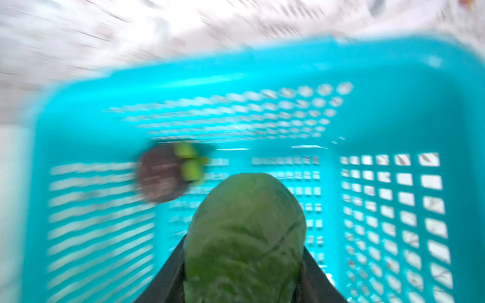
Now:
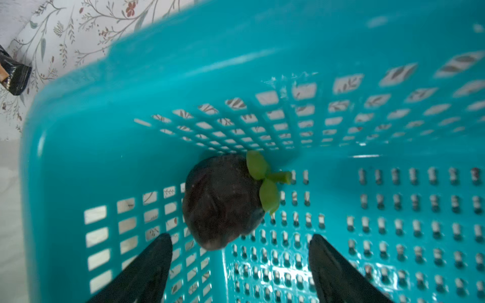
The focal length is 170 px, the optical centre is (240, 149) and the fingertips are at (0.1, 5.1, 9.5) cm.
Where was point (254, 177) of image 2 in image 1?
[181, 156]
